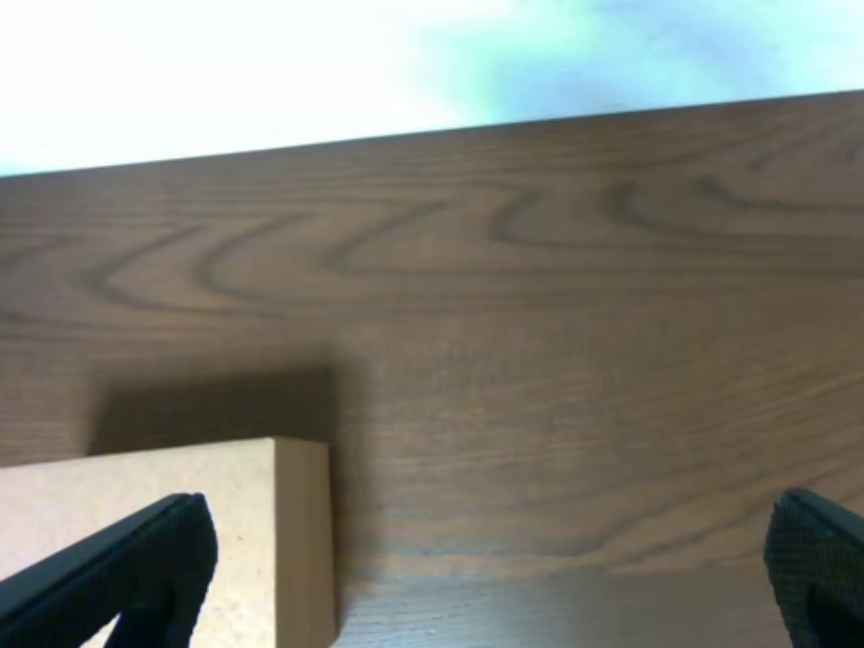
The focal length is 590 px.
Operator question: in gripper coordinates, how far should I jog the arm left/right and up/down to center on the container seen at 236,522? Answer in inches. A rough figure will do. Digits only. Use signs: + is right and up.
-5, -6
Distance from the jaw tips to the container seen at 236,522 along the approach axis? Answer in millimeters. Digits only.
172
